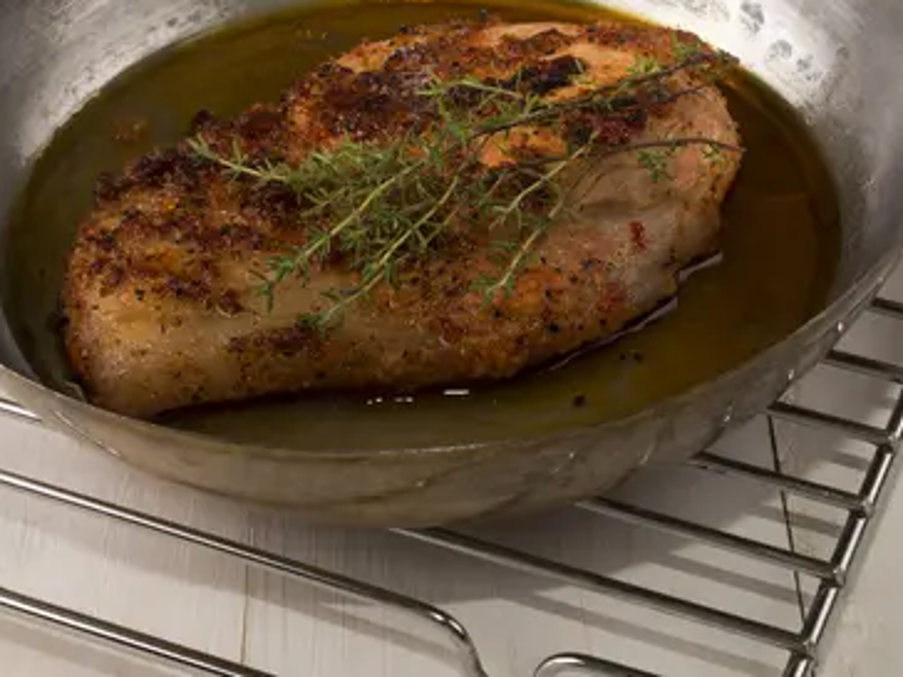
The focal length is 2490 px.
[INFO] the thyme sprig at (x=460, y=177)_width: 58 mm
